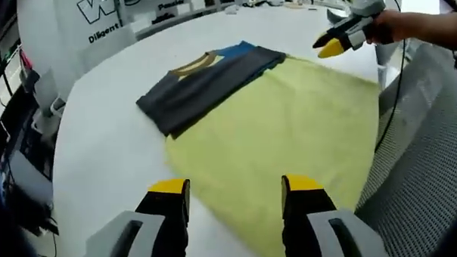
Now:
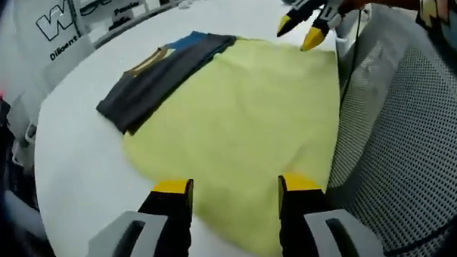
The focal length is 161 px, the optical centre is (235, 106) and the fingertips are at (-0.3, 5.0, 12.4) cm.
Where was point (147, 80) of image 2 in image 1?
[193, 85]
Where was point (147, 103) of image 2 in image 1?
[193, 109]
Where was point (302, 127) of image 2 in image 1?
[340, 156]
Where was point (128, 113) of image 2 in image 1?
[172, 116]
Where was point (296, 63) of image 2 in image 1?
[341, 90]
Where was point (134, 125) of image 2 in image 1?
[178, 129]
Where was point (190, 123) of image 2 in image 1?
[237, 138]
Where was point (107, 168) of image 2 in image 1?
[141, 166]
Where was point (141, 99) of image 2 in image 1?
[187, 103]
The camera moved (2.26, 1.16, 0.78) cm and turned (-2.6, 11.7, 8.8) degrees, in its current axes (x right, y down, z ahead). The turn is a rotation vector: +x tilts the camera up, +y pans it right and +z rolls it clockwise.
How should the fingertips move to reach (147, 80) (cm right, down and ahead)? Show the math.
Match in image 1: (193, 85)
Lens distortion: too large to triangulate
Depth ≈ 27.0 cm
Right of the camera ≈ -16.7 cm
Down from the camera ≈ -4.9 cm
Offset = (right, down, depth) − fingertips = (-16.7, -4.9, 27.0) − (-0.3, 5.0, 12.4) = (-16.4, -9.9, 14.6) cm
Would the fingertips close on that exact spot? no
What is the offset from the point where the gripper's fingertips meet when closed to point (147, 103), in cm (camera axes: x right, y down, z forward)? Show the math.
Match in image 1: (193, 109)
Lens distortion: too large to triangulate
Depth ≈ 22.9 cm
Right of the camera ≈ -14.0 cm
Down from the camera ≈ -0.5 cm
Offset = (right, down, depth) − fingertips = (-14.0, -0.5, 22.9) − (-0.3, 5.0, 12.4) = (-13.7, -5.5, 10.5) cm
Would the fingertips close on that exact spot? no
